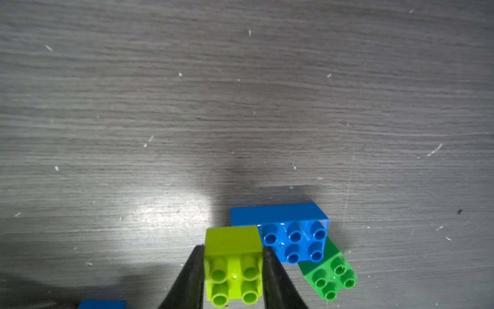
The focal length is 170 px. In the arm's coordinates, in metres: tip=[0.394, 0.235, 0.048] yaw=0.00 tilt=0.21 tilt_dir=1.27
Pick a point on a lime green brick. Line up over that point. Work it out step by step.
Lime green brick: at (234, 278)
Where the gripper would land: (240, 254)
Offset right in the picture ≈ -0.003 m
Offset up in the picture ≈ -0.005 m
Picture right, in the arm's axes = (cos(yaw), sin(yaw)) = (cos(0.00), sin(0.00)) = (1.000, 0.000)
Picture up, in the arm's axes = (-sin(yaw), cos(yaw)) = (0.000, 1.000)
Move = offset right × picture right + offset up × picture up = -0.003 × (1.000, 0.000) + (-0.005) × (0.000, 1.000) = (-0.003, -0.005) m
Target = tip + move = (0.394, 0.235) + (-0.003, -0.005) = (0.391, 0.230) m
Distance to move = √((-0.003)² + (-0.005)²) = 0.006 m
Lined up before the move (within 0.02 m)? 0.006 < 0.02, so yes
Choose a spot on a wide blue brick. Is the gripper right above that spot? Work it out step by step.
Wide blue brick: at (277, 214)
Where the gripper would land: (240, 254)
Offset right in the picture ≈ 0.027 m
Offset up in the picture ≈ 0.009 m
Picture right, in the arm's axes = (cos(yaw), sin(yaw)) = (cos(0.00), sin(0.00)) = (1.000, 0.000)
Picture up, in the arm's axes = (-sin(yaw), cos(yaw)) = (0.000, 1.000)
Move = offset right × picture right + offset up × picture up = 0.027 × (1.000, 0.000) + 0.009 × (0.000, 1.000) = (0.027, 0.009) m
Target = tip + move = (0.394, 0.235) + (0.027, 0.009) = (0.421, 0.244) m
Distance to move = √(0.027² + 0.009²) = 0.028 m
Lined up (within 0.02 m)? 0.028 ≥ 0.02, so no
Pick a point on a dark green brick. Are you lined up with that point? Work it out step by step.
Dark green brick: at (331, 278)
Where the gripper would land: (240, 254)
Offset right in the picture ≈ 0.068 m
Offset up in the picture ≈ -0.039 m
Picture right, in the arm's axes = (cos(yaw), sin(yaw)) = (cos(0.00), sin(0.00)) = (1.000, 0.000)
Picture up, in the arm's axes = (-sin(yaw), cos(yaw)) = (0.000, 1.000)
Move = offset right × picture right + offset up × picture up = 0.068 × (1.000, 0.000) + (-0.039) × (0.000, 1.000) = (0.068, -0.039) m
Target = tip + move = (0.394, 0.235) + (0.068, -0.039) = (0.462, 0.196) m
Distance to move = √(0.068² + (-0.039)²) = 0.078 m
Lined up (within 0.02 m)? 0.078 ≥ 0.02, so no
